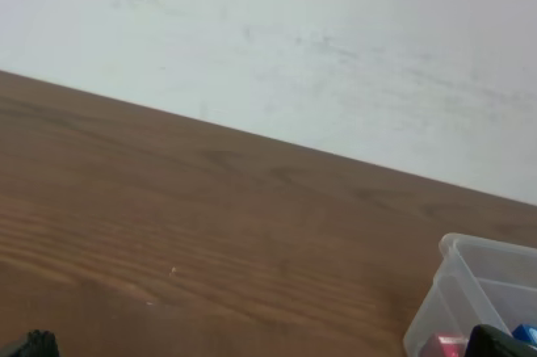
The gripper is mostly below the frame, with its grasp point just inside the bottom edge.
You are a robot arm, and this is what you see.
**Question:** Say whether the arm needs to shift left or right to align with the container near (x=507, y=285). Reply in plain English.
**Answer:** To center on the container near (x=507, y=285), the arm must translate right.

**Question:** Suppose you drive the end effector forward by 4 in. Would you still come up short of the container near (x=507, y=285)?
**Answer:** Yes

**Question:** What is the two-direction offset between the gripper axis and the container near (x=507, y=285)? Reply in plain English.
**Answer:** To line the gripper up with the container near (x=507, y=285) in its own frame, it should move 7.7 in to the right and 5.1 in down.

